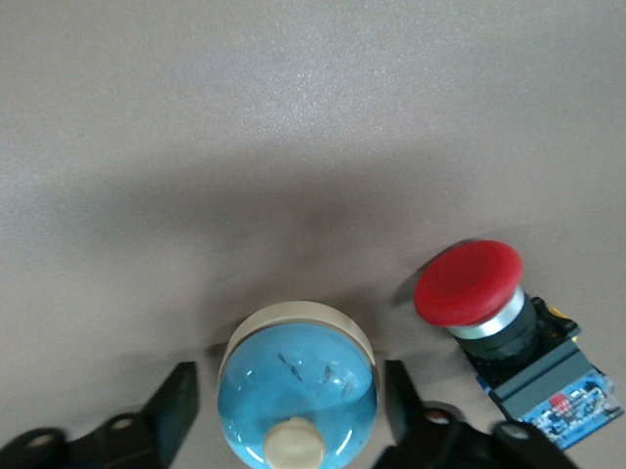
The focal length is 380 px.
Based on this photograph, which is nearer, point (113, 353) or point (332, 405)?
point (332, 405)

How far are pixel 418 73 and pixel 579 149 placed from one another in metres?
0.07

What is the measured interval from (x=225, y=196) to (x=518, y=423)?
114mm

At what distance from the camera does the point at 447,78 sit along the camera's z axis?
0.421 ft

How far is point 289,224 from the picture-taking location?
139 millimetres

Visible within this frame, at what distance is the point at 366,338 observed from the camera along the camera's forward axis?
14.2 cm

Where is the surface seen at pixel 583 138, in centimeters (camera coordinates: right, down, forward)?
(9.6, -3.5, 13.4)

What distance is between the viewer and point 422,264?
0.14 metres

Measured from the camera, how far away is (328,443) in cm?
11.7

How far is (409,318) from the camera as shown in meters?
0.15

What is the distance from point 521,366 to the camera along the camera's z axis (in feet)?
0.41

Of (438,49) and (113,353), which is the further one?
(113,353)

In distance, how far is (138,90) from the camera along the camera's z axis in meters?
0.13

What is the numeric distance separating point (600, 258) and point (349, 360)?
107mm

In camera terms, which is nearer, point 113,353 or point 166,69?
point 166,69

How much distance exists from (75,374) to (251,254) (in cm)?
8.9

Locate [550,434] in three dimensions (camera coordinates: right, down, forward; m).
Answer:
(0.082, 0.069, 0.131)

